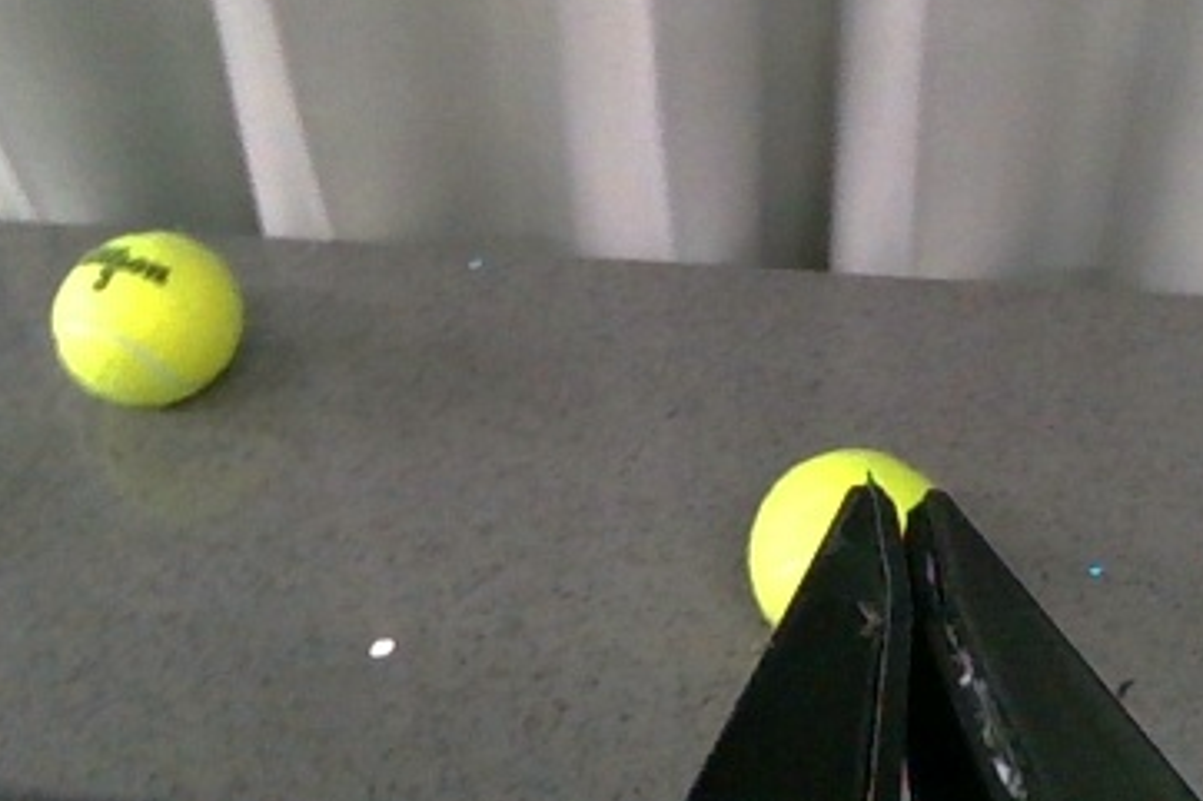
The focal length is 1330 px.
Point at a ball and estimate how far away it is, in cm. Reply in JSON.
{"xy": [151, 310], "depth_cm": 50.7}
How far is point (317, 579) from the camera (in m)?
0.47
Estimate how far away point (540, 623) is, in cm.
45.1
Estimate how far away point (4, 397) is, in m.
0.55
